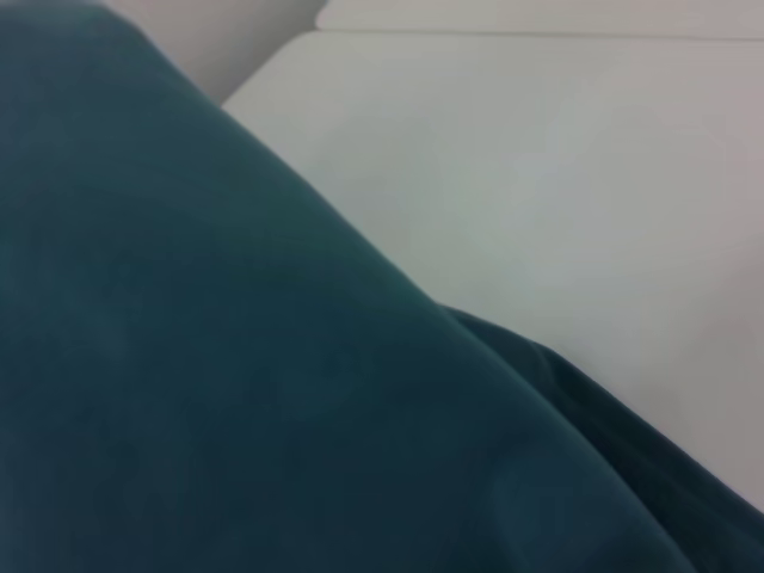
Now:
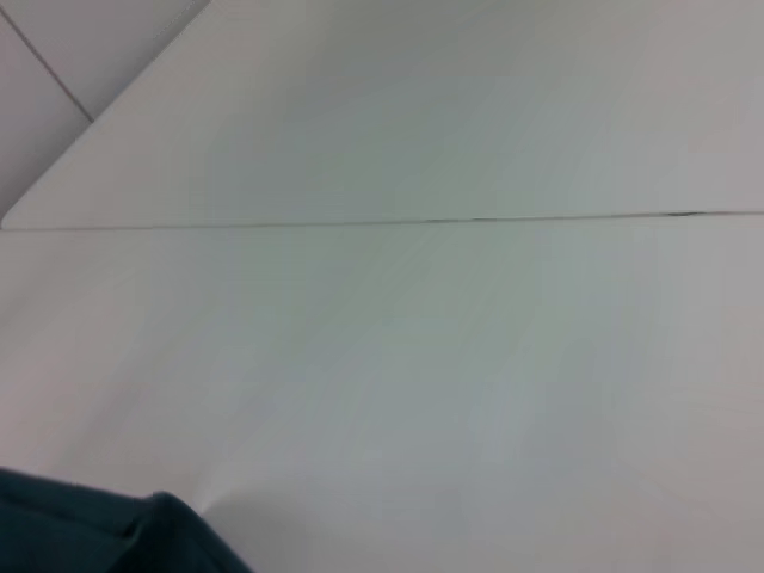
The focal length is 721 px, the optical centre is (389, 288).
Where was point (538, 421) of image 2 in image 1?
out of view
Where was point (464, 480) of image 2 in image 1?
out of view
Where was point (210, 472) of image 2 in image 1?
out of view
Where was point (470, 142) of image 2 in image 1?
out of view
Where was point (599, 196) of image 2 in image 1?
out of view
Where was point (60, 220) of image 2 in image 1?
[402, 24]
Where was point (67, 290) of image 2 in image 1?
[443, 114]
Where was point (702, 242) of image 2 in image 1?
out of view
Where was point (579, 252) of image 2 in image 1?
out of view
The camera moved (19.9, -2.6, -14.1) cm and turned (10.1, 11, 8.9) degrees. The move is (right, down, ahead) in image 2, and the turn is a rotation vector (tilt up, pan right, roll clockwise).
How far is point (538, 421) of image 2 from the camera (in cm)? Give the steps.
In image 1: out of view, so can't triangulate
Depth by eye ≈ 30.9 cm
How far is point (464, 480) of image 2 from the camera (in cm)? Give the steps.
In image 1: out of view, so can't triangulate
Depth by eye ≈ 30.5 cm
